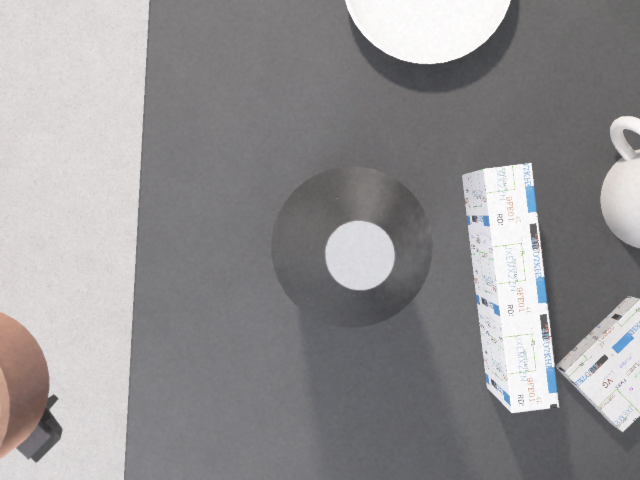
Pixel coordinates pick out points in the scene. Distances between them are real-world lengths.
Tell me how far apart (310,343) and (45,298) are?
1.11m

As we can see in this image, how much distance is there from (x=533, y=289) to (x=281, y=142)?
0.24m

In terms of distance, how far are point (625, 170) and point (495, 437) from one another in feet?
0.83

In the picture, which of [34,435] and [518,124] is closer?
[34,435]

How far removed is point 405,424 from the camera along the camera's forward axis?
631 millimetres

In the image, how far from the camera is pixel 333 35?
61.8 centimetres

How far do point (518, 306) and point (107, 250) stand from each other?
3.902ft

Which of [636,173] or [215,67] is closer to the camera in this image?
[636,173]

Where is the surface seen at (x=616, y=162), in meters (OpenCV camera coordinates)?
(0.256, -0.067, 0.622)

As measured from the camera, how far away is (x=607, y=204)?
609 millimetres

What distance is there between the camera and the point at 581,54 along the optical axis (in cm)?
61.9

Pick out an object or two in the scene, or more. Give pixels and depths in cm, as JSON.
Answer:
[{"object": "box", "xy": [510, 287], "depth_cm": 54.3}]

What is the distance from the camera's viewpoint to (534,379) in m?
0.55

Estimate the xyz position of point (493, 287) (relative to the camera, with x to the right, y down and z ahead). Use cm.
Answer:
(13.4, 3.7, 55.6)

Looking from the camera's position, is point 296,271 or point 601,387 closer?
point 296,271

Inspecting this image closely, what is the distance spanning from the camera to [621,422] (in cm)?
60.4

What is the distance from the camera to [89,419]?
1.58 m

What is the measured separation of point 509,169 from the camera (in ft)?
1.77
